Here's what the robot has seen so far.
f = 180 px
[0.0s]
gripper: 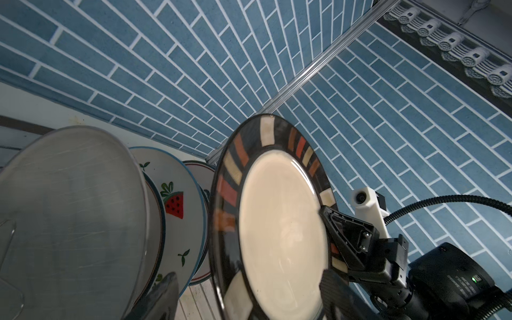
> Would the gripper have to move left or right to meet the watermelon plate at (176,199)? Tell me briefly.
Confirmed: left.
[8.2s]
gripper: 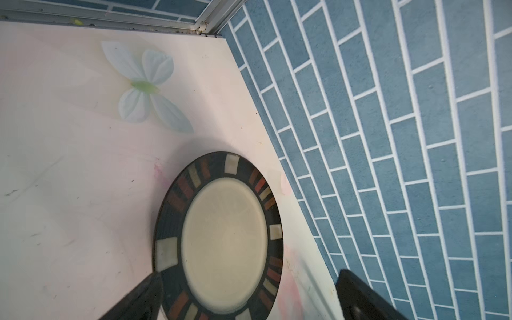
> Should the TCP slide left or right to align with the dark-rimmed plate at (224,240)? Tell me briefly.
The answer is left.
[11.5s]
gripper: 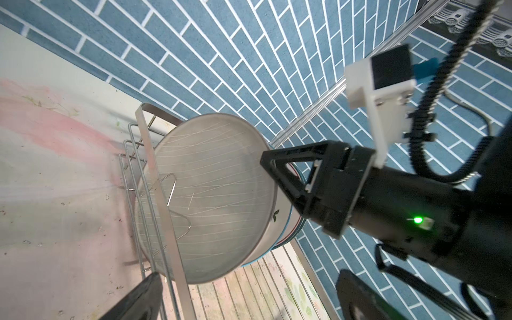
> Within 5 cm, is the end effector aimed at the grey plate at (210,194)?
Nope
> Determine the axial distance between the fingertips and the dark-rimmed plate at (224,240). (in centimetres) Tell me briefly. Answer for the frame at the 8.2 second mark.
11.6 cm forward.
